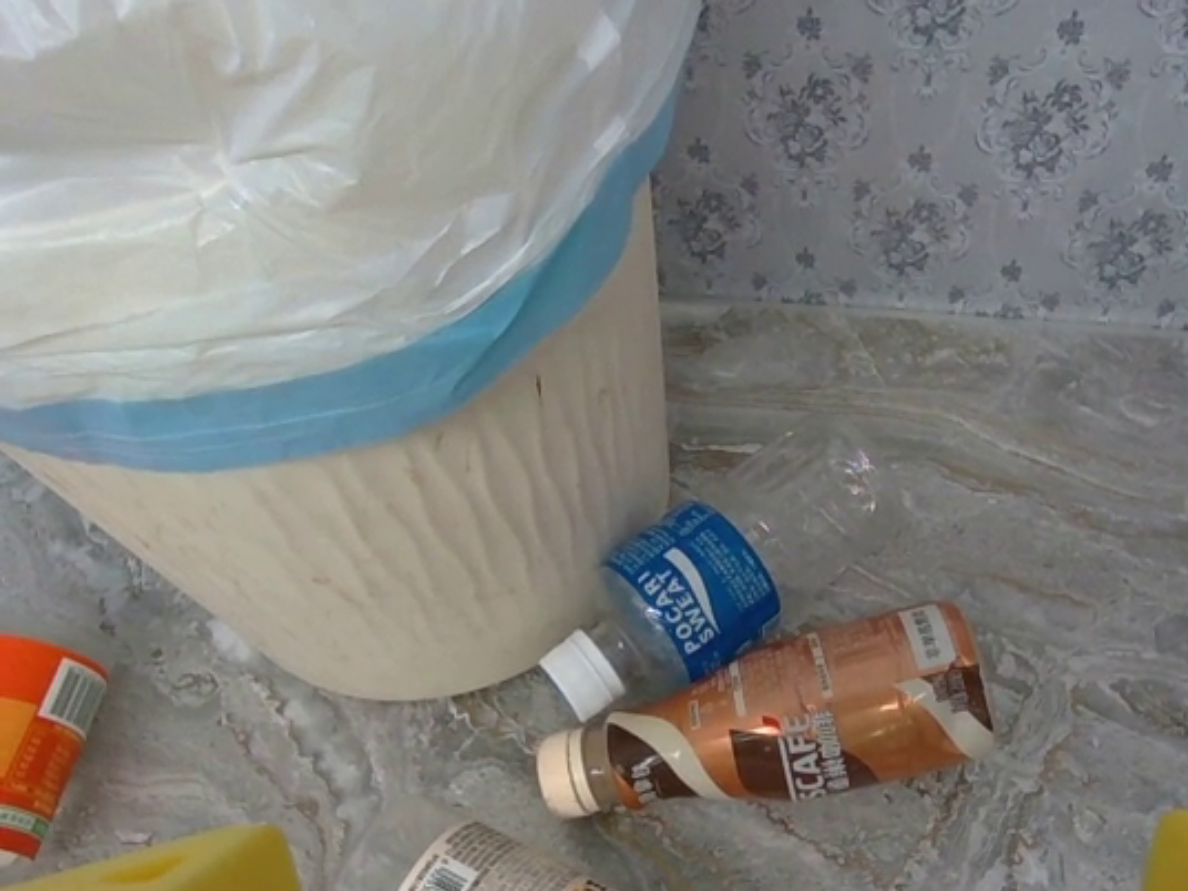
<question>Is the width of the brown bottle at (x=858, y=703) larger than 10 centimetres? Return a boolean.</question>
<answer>false</answer>
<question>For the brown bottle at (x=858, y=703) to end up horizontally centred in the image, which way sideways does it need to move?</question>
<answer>left</answer>
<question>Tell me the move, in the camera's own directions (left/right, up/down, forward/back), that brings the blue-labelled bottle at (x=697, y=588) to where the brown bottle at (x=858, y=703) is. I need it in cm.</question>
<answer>right by 5.6 centimetres / down by 3.8 centimetres / back by 2.8 centimetres</answer>
